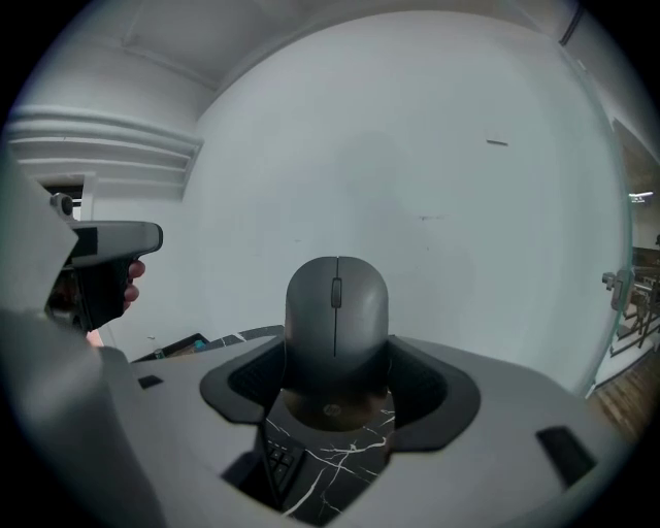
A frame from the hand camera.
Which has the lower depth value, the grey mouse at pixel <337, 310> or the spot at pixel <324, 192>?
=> the grey mouse at pixel <337, 310>
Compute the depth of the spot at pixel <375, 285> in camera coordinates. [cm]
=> 9.9 centimeters
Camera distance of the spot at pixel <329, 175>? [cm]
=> 54.8 centimeters
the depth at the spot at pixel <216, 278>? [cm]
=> 99.1 centimeters
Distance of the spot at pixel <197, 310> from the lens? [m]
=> 1.301 meters
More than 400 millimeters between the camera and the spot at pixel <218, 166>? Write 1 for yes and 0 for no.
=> 1
